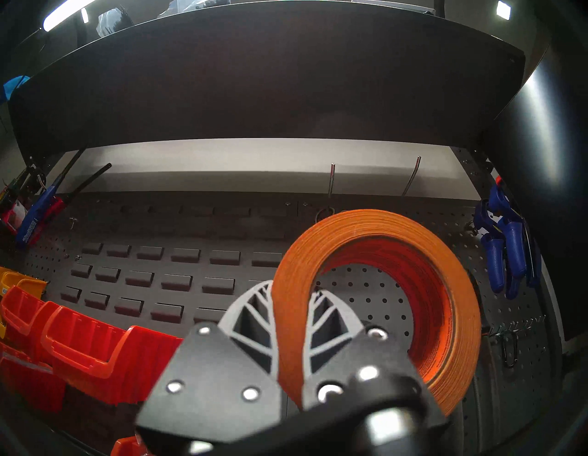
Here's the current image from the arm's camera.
Compute the depth of the spot at x=335, y=118 in camera coordinates. (Unit: inches)
=> 20.4
Compute the depth of the spot at x=142, y=139 in camera coordinates. (Unit: inches)
=> 23.0
The spot at x=162, y=176 is how far from the camera? (Unit: inches)
=> 27.0
Camera-to-spot at x=132, y=98 range? (Unit: inches)
=> 18.8
Guess how far the spot at x=324, y=199 is from the lens. (Unit: inches)
=> 17.9
I need to know if the spot at x=159, y=132 is closer than 50 in to the camera.
=> yes
What's the depth to the spot at x=193, y=96? (Unit: inches)
=> 19.0
